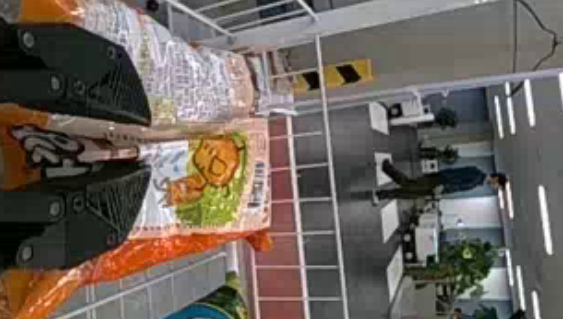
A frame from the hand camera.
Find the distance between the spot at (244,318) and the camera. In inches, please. 11.5
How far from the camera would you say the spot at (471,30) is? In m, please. 1.751
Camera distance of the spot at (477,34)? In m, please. 1.744
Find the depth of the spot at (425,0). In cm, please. 28.9
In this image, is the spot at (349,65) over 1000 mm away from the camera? Yes.
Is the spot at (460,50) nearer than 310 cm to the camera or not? Yes.
